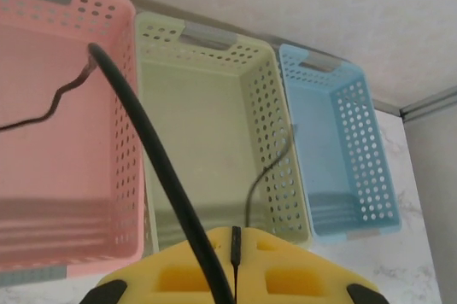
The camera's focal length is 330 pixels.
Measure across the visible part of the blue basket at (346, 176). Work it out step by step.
Real size ≈ 29.3 cm
Edge pixels: (323, 55), (358, 235)
Size in the image = √((358 - 323)² + (235 - 55)²) = 183 px
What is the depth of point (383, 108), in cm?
77.9
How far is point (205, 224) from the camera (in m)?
0.435
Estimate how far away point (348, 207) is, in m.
0.598
